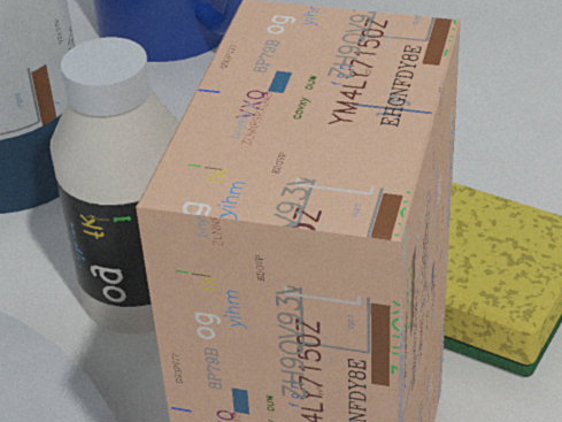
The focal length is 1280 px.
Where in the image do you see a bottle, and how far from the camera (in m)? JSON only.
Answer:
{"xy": [109, 175], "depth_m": 0.453}

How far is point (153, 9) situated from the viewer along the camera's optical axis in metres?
0.629

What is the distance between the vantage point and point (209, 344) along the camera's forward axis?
0.339 metres

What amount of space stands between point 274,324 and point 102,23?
1.177 ft

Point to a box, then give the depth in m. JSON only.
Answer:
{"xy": [307, 251], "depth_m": 0.308}

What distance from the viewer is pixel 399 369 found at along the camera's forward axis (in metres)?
0.329

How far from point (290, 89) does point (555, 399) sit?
187mm

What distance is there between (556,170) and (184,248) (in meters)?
0.292

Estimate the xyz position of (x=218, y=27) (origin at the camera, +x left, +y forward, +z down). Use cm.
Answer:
(3.0, 62.2, -8.9)

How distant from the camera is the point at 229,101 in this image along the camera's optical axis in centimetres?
34.3

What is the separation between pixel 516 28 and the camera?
2.157 ft

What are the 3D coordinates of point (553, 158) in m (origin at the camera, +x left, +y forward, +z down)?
(-0.123, 0.575, -0.024)

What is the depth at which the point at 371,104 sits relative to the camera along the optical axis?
13.35 inches

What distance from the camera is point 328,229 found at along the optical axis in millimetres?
302

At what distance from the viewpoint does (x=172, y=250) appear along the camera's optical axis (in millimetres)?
319
